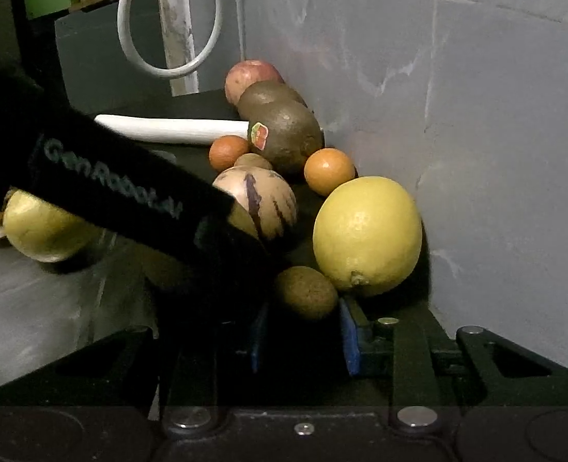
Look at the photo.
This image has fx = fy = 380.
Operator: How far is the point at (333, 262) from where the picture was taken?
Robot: Approximately 171mm.
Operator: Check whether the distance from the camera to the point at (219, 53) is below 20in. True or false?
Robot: False.
